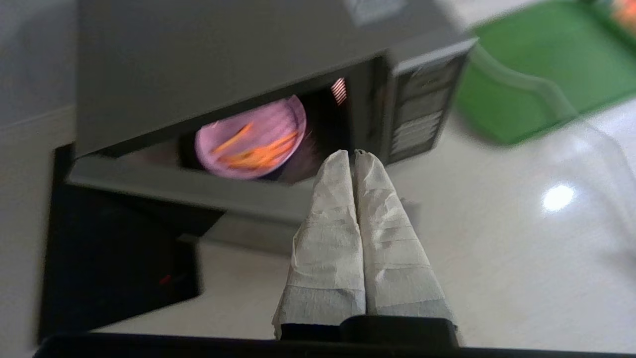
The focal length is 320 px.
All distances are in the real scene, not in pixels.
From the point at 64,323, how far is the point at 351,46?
2.206 ft

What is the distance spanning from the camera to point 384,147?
19.82 inches

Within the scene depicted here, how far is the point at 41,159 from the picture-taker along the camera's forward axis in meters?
0.720

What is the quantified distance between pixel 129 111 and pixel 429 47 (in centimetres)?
34.6

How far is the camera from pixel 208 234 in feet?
1.827

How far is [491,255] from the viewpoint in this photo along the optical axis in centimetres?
52.7

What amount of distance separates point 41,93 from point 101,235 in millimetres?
320

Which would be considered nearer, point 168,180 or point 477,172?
point 168,180

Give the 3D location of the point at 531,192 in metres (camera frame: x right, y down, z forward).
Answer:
(0.372, 0.022, 0.556)

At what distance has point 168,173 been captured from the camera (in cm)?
35.3

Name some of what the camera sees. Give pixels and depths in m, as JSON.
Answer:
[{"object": "button panel", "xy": [421, 111], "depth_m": 0.437}, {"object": "green tray", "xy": [536, 74], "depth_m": 0.643}]

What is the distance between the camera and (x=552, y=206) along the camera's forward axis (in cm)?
54.3

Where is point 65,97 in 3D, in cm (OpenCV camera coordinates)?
(-53.6, -17.4, 66.9)

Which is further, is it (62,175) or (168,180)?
(62,175)

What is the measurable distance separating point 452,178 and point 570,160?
0.687 ft

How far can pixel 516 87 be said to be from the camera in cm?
63.8

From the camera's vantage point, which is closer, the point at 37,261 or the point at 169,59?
the point at 169,59

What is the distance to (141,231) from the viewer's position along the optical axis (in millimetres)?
608
